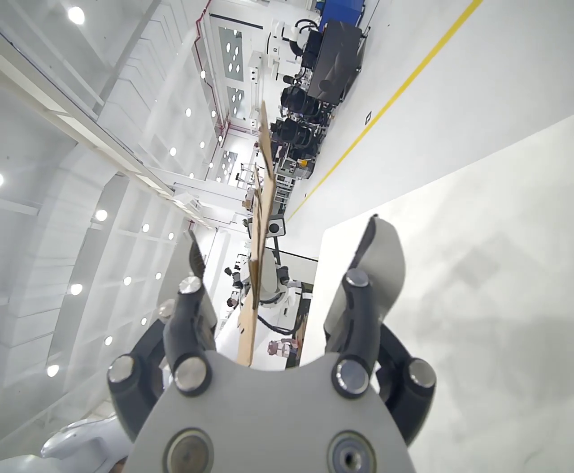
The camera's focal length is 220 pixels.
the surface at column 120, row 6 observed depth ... 3.4 m
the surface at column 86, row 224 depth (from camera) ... 4.1 m
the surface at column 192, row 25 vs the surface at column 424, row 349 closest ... The surface at column 424, row 349
